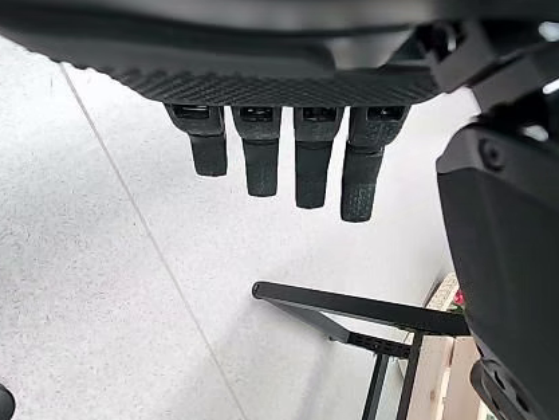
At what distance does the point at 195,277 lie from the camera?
0.621 m

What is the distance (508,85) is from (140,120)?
561 mm

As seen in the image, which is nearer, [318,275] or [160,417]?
[160,417]

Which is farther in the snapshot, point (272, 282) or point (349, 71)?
point (272, 282)

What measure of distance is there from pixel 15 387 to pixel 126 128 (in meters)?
0.339

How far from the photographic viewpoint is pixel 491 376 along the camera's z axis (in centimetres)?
8.2

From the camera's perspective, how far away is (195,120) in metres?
0.125

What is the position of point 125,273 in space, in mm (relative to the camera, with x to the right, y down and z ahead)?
(-206, 85, 543)

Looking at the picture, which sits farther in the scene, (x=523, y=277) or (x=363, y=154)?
(x=363, y=154)

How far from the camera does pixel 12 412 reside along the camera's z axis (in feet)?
1.440

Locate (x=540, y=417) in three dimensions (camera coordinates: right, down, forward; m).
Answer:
(0.047, 0.037, 0.071)

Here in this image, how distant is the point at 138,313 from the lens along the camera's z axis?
55.4 cm

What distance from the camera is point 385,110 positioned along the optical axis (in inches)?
4.80

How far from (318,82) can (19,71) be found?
1.648 feet

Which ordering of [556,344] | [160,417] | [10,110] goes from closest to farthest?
[556,344]
[10,110]
[160,417]

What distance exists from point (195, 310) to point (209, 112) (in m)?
0.541

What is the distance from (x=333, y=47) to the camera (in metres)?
0.058

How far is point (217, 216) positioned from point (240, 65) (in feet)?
1.973

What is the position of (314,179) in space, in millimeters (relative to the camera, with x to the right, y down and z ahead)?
(16, -13, 178)

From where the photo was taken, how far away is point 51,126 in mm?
486

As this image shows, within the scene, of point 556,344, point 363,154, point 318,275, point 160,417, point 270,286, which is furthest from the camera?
point 318,275

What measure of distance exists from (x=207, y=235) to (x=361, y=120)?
52.9 centimetres

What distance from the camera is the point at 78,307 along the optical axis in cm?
50.0
